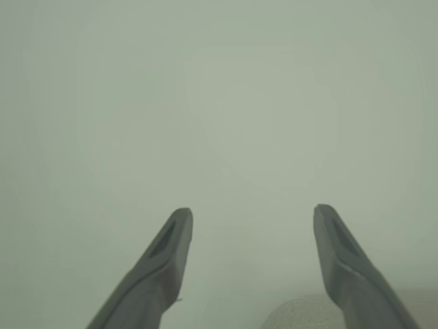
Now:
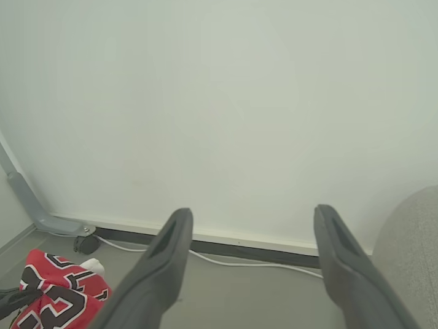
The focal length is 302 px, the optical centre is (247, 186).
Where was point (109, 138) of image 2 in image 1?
out of view
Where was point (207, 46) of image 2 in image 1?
[92, 166]
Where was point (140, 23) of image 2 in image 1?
[23, 141]
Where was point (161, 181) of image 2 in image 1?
[43, 290]
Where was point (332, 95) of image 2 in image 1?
[210, 212]
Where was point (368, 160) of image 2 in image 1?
[248, 266]
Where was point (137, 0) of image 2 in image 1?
[21, 122]
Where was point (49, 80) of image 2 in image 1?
out of view
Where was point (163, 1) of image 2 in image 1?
[47, 125]
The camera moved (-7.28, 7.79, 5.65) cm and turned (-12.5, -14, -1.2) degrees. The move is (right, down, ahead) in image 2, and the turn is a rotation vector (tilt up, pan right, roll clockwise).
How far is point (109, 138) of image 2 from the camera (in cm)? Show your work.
Same point in image 1: out of view, so can't triangulate
Depth by eye ≈ 71.5 cm
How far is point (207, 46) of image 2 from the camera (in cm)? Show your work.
Same point in image 1: (92, 166)
Lens distortion: small
With the camera's turn undone = (92, 166) rotated by (12.5, 14, 1.2) degrees = (174, 100)
Shift in y = 100 - 46 = 54 px
Pixels from centre = 100 - 186 = -86 px
Depth = (focal length * move down - pixels from centre * move ahead) / shift = (302 * 7.79 - (-86) * 5.65) / 54 = (2352.58 - (-485.9)) / 54 = 2838.48 / 54 = 52.6 cm
